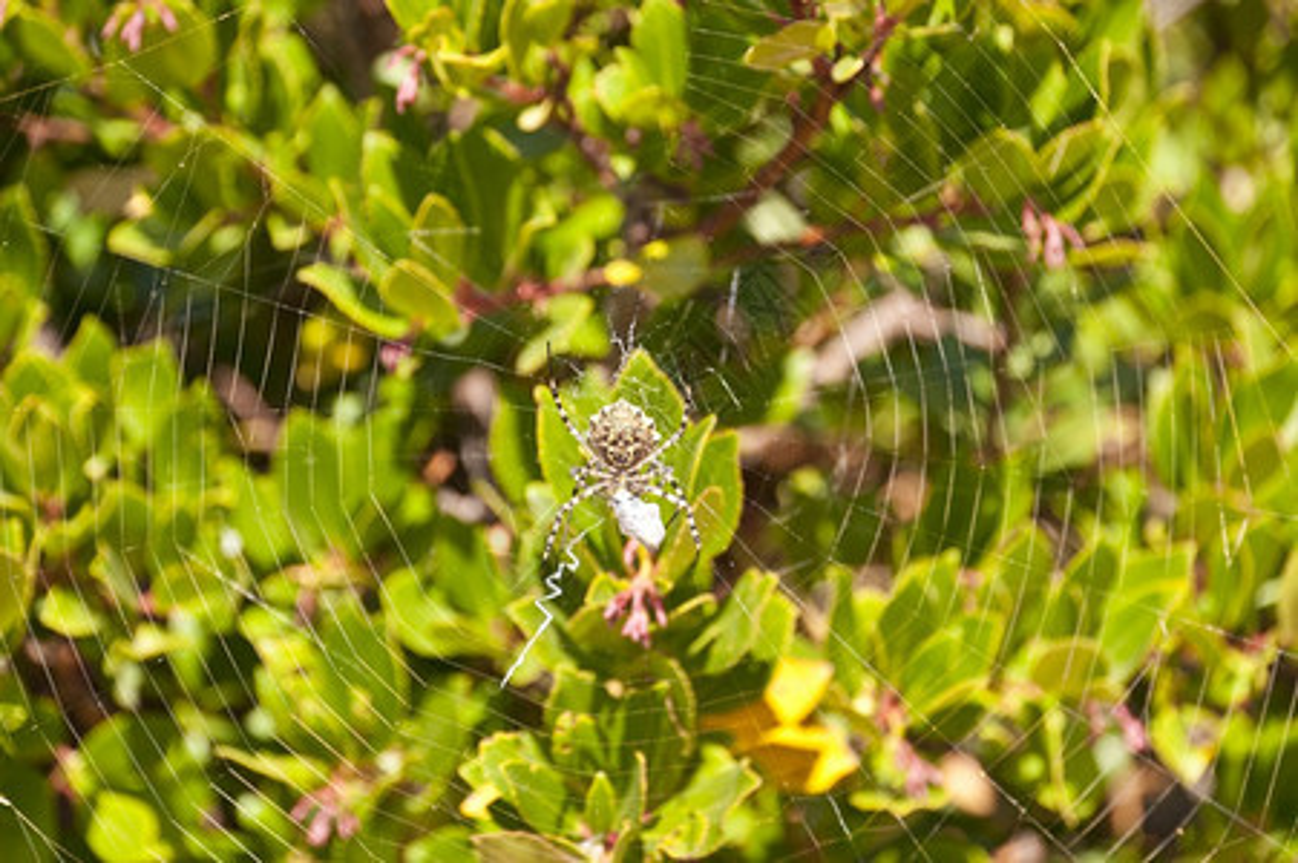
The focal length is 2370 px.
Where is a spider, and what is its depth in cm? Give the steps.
Location: (623, 464)
Edge pixels: (551, 392), (700, 539)
Span in the image = √((700 − 551)² + (539 − 392)²) = 209 px
True span ≈ 3.7 cm
Depth = focal length × true span ÷ span in the image = 2370 × 3.7 ÷ 209 = 42.0 cm
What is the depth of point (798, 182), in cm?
38.3
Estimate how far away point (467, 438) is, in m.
0.40
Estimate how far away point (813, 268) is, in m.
0.39
